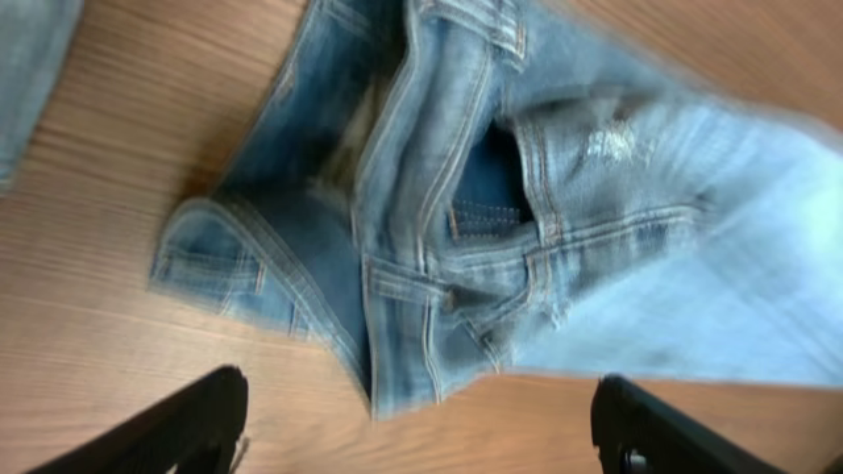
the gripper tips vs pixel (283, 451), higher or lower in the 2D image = higher
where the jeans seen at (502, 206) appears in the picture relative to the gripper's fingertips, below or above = above
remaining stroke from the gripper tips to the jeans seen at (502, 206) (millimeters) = 173
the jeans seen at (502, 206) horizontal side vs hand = right
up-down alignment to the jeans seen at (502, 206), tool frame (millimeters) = 25 down
